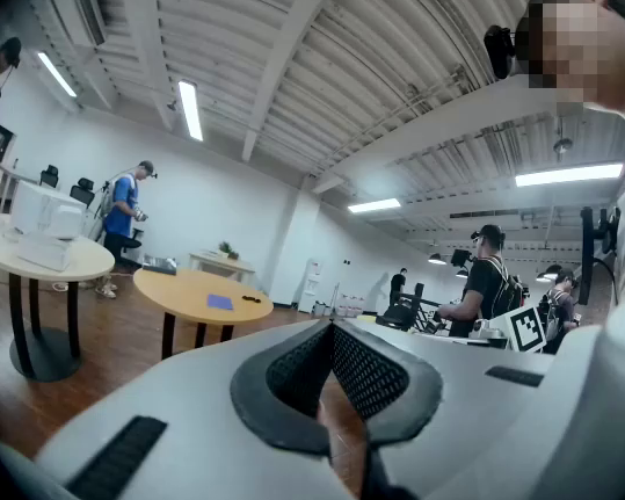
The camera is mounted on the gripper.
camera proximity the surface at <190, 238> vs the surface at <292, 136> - The surface at <292, 136>.
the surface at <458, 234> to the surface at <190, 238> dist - 21.3 feet.
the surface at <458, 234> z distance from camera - 12.9 feet.
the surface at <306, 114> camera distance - 6.5 feet.
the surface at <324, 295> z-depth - 14.7 feet.
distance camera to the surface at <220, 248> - 9.9 feet.
